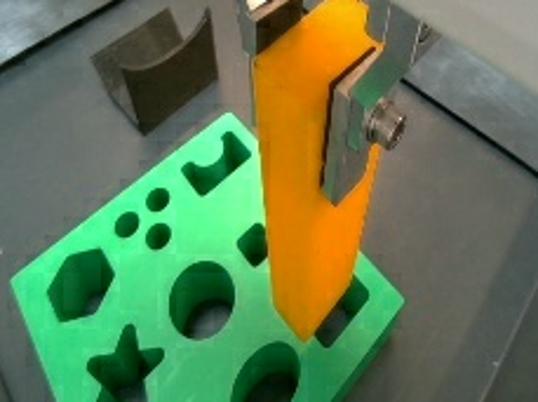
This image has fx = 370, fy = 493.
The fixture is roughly 14.2 centimetres across.
